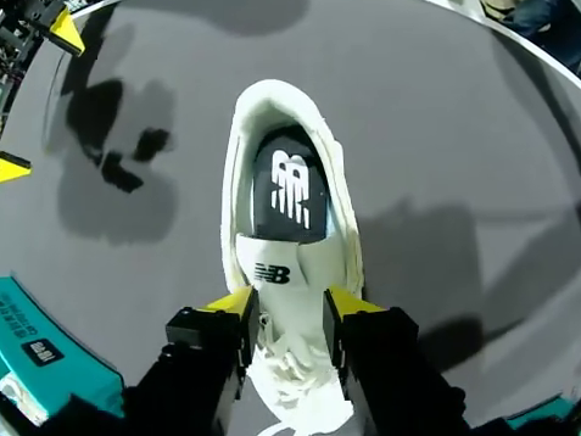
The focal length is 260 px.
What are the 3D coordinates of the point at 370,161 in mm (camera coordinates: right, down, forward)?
(78, -54, 237)

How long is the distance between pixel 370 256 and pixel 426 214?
0.230 feet

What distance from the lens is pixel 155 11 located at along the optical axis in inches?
10.99

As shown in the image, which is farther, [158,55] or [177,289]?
[158,55]

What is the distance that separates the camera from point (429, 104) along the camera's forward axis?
234 millimetres

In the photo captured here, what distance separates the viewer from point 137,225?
0.254 meters

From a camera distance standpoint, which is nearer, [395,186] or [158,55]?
[395,186]

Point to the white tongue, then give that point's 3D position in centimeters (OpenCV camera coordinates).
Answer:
[273, 270], at (-1.0, 2.9, 14.1)

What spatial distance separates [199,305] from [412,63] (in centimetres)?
35.8

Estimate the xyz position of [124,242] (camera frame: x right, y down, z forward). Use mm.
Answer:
(-192, 33, 254)

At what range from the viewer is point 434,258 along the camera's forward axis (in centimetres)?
22.6

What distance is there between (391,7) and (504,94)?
197mm

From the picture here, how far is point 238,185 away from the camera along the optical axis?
0.169m

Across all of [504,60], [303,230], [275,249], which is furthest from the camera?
[504,60]

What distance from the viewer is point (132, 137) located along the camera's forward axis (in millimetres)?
262

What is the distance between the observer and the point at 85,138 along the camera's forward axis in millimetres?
271

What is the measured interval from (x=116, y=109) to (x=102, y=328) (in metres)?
0.293

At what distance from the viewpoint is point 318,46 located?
0.817 feet
